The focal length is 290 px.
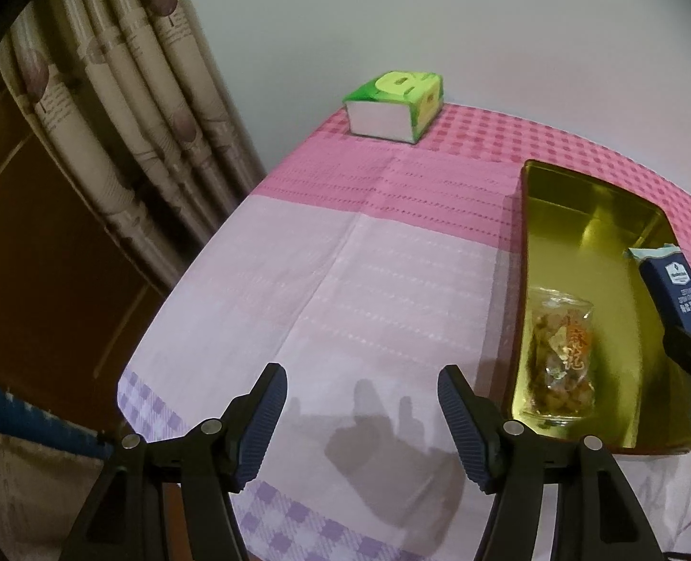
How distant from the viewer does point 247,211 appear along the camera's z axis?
0.318m

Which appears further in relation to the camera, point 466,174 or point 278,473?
point 466,174

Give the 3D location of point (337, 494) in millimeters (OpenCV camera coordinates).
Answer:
(-7, 132, 147)

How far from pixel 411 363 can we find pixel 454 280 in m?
0.075

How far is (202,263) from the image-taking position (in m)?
0.286

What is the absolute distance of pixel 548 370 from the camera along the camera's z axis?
0.475 ft

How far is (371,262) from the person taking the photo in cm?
24.2

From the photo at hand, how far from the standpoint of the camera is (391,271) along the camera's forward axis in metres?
0.233

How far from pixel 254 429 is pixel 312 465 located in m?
0.117

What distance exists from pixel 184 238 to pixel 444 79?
69.4 cm

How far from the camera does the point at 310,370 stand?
199 mm

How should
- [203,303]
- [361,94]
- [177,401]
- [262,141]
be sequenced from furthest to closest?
[262,141] → [361,94] → [203,303] → [177,401]

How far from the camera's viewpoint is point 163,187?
0.560 metres

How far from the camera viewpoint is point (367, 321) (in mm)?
212

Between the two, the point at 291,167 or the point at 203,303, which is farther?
the point at 291,167

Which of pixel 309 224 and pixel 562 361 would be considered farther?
pixel 309 224

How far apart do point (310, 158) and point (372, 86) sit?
13.2 cm

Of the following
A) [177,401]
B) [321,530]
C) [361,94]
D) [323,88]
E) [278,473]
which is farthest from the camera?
[323,88]

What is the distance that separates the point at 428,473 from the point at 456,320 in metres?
0.108

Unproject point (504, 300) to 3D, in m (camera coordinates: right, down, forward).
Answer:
(0.120, 0.014, 0.199)

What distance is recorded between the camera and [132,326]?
72.9 cm

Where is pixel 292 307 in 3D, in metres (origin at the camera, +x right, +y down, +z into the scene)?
(-0.043, 0.021, 0.233)

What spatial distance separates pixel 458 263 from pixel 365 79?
41.0cm
